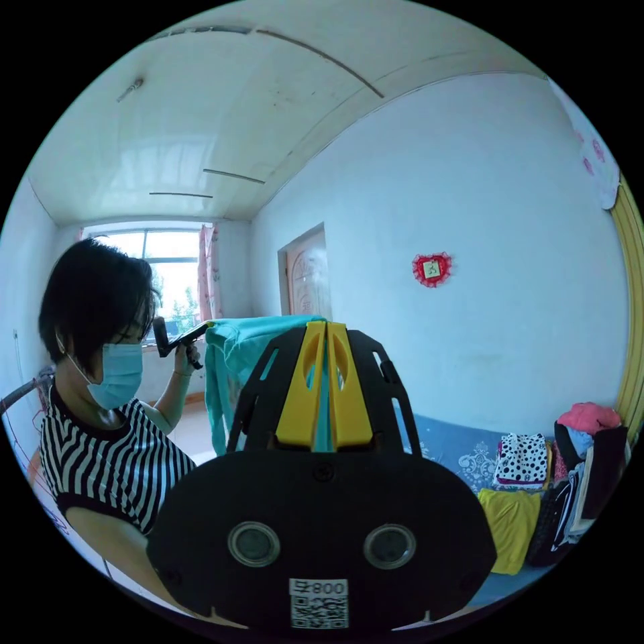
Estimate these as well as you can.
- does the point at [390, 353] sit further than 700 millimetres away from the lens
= yes
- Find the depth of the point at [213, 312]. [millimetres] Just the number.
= 3254
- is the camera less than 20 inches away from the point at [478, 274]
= no
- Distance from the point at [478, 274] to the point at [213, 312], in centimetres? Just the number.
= 389.8
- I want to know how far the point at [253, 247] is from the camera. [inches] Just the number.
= 144.6
